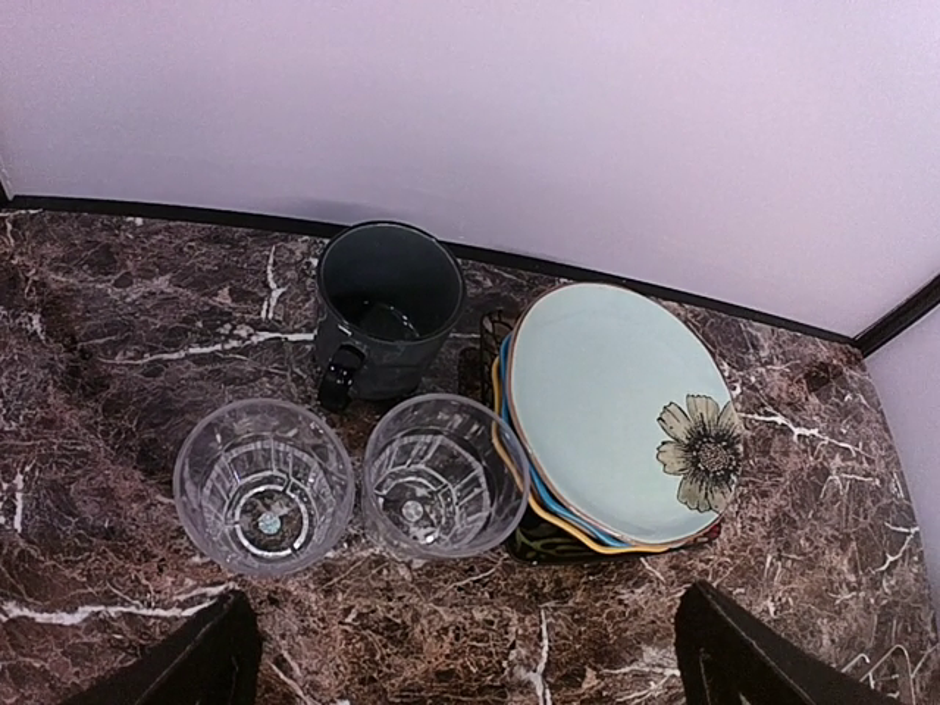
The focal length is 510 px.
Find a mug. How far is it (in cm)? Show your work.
Location: (389, 285)
Opposite edges: (386, 399), (393, 223)
Size in the image = √((393 − 386)² + (399 − 223)²) = 176 px
Physical size ≈ 11.4 cm
Distance = focal length × physical size / size in the image = 510 × 11.4 / 176 = 33.0 cm
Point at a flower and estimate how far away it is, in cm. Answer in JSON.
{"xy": [702, 451], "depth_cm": 33.7}
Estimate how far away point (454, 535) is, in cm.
30.0
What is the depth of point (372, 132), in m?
0.357
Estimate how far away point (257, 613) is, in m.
0.251
